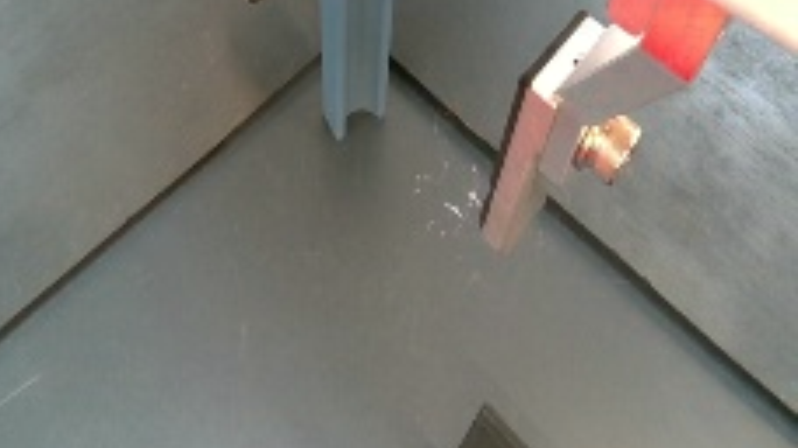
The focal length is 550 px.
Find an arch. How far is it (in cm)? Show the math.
Pixel: (358, 29)
Endpoints: (323, 31), (390, 31)
Size in the image = 390 − 323 = 67 px
Real size ≈ 4.1 cm
Depth = focal length × real size / size in the image = 550 × 4.1 / 67 = 33.7 cm
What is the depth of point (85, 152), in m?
0.318
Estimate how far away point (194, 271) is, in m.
0.325
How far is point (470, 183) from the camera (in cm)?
35.4
